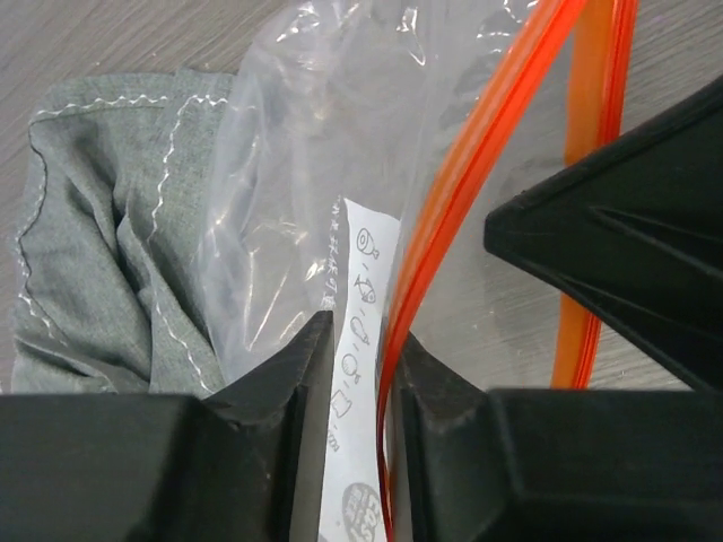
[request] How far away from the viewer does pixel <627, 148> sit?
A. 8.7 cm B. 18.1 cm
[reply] A.
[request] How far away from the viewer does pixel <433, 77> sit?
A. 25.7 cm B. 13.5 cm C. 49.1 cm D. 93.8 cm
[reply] A.
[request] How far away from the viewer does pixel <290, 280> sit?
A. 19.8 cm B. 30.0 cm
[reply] B.
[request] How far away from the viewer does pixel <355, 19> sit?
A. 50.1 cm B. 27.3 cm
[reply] B.
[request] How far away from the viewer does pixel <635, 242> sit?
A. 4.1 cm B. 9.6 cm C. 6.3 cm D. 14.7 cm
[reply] B.
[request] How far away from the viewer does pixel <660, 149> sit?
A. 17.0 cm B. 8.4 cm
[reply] B.
